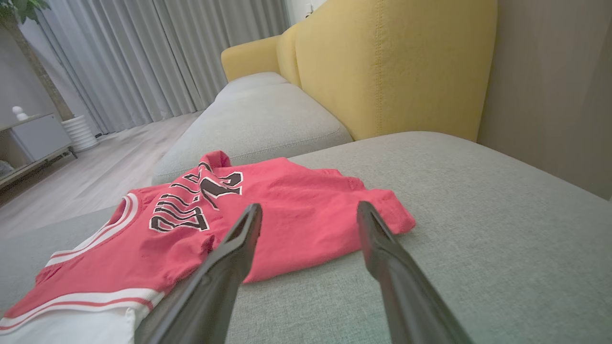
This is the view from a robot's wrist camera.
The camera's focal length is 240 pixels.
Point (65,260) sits ten inches from the camera.
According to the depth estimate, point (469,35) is nineteen inches from the camera.
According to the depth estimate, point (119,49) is one hundred eleven inches from the camera.
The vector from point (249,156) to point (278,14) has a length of one hundred twenty-eight inches.
